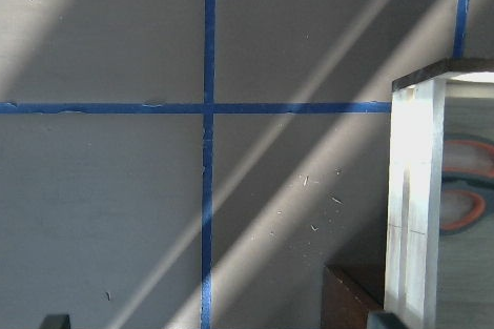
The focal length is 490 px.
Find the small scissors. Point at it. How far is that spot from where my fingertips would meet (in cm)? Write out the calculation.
Where the fingertips would meet: at (219, 317), depth ≈ 15.9 cm
Small scissors: at (475, 163), depth ≈ 36.9 cm
Ahead = object depth − fingertip depth = 36.9 − 15.9 = 21.0 cm
Right of the fingertips ≈ 20.8 cm
Down from the fingertips ≈ -6.5 cm
Total distance = √(ahead² + right² + down²) = √(21.0² + 20.8² + (-6.5)²) = 30.3 cm
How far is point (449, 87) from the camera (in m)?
0.330
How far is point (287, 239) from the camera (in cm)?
49.9
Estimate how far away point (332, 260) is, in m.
0.504
